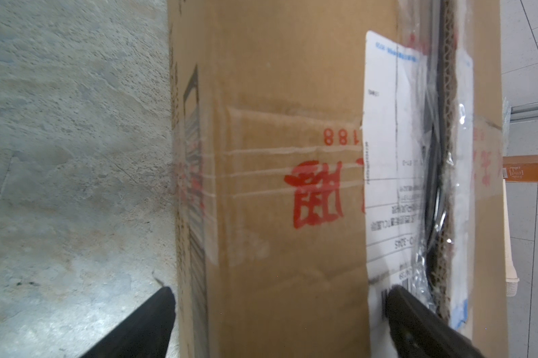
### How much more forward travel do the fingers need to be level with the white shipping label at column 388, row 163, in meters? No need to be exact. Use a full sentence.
Projected onto the approach axis, the distance from the fingertips to the white shipping label at column 388, row 163 comes to 0.02 m.

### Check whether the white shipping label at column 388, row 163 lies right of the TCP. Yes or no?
yes

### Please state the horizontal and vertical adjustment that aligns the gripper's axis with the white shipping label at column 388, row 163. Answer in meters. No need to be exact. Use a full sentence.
The sideways and vertical offset from the gripper's axis to the white shipping label at column 388, row 163 is 0.04 m to the right and 0.05 m up.

